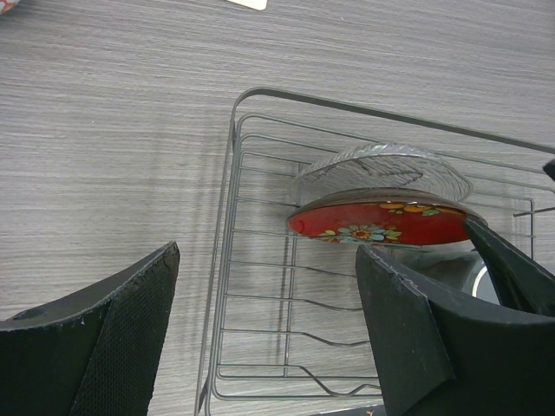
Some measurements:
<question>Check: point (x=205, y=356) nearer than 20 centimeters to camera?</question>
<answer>No.</answer>
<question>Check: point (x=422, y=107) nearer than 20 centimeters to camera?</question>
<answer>No.</answer>
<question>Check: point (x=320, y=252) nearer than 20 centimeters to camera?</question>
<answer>No.</answer>
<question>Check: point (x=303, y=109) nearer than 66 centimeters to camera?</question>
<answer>Yes.</answer>
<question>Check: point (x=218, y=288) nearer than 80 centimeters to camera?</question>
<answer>Yes.</answer>
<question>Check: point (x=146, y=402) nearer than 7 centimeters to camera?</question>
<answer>No.</answer>
